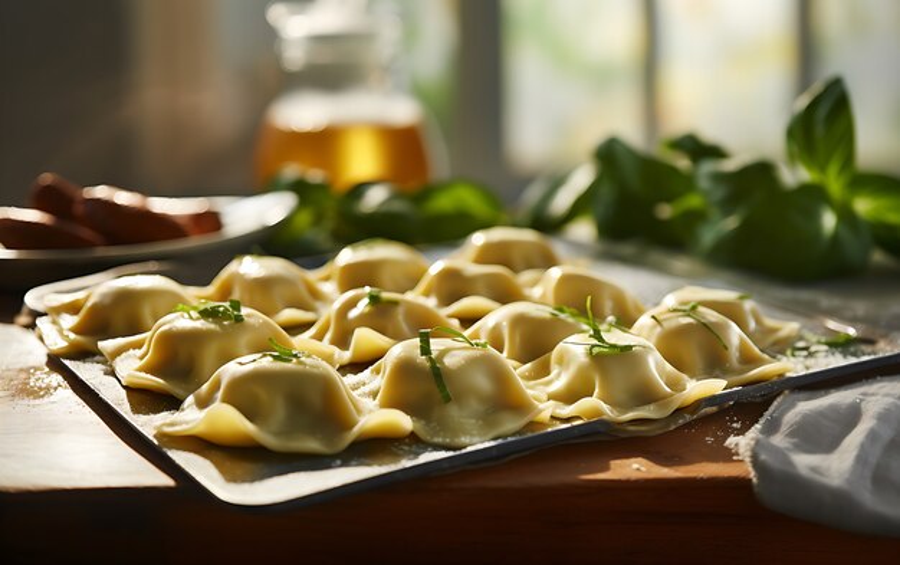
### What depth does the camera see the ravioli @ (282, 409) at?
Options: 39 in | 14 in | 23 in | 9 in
23 in

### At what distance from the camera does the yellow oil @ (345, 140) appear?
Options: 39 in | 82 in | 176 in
39 in

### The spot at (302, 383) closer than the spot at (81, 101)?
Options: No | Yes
Yes

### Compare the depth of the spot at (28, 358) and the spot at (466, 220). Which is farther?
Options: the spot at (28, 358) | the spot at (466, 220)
the spot at (466, 220)

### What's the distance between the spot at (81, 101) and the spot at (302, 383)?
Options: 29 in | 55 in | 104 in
29 in

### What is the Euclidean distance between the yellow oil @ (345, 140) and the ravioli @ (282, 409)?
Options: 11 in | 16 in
16 in

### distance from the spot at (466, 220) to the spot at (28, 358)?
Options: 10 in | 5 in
10 in

